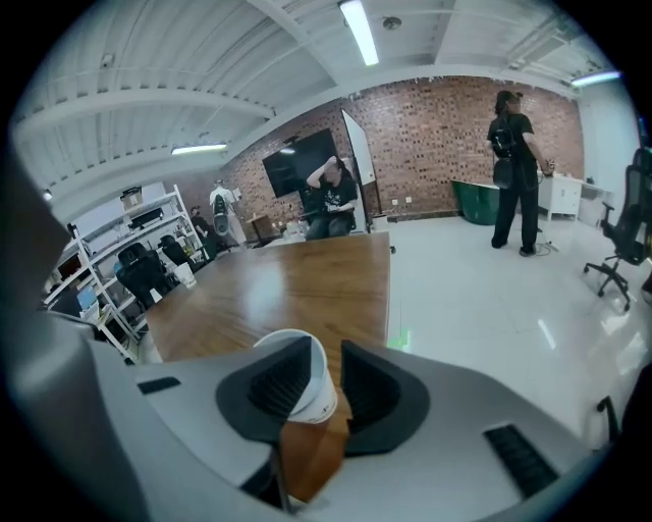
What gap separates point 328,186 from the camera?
5.240 ft

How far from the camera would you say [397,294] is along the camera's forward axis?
126.8cm

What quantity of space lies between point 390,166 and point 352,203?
1434mm

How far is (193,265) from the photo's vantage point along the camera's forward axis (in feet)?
6.517

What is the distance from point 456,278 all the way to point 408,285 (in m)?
0.488

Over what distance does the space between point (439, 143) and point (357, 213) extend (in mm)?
1902

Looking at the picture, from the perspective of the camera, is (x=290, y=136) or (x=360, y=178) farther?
(x=290, y=136)

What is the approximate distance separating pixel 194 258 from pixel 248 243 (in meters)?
2.001

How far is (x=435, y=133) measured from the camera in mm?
1757

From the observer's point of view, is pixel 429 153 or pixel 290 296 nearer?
pixel 290 296

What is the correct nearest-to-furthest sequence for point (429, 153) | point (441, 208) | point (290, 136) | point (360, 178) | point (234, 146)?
1. point (360, 178)
2. point (429, 153)
3. point (441, 208)
4. point (290, 136)
5. point (234, 146)

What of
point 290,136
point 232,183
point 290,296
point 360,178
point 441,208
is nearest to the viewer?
point 290,296

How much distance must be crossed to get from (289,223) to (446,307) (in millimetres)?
2924

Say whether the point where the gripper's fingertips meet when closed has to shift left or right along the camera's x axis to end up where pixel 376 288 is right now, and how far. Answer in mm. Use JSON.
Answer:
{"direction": "right", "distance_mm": 107}

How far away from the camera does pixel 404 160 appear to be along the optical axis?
2.178m

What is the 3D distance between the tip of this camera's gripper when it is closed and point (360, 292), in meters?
0.203

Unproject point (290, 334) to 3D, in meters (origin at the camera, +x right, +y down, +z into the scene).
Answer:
(-0.026, 0.057, 0.107)

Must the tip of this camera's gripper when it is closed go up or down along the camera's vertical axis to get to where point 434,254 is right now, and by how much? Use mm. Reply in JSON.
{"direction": "up", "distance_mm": 103}

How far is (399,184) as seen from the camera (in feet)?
7.880

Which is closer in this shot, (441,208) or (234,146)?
(441,208)

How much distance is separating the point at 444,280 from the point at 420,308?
1.414 feet

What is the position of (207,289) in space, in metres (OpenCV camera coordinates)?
(-0.462, 0.119, 0.511)

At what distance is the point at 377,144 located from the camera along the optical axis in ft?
7.240

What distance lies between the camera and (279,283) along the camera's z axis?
1.340 ft

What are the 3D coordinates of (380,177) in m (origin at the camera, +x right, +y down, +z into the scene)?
(0.984, -1.440, 2.475)

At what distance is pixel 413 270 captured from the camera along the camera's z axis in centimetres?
146.9

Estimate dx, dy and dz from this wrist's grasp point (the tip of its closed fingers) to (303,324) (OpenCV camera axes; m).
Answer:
(-0.033, 0.065, 0.154)
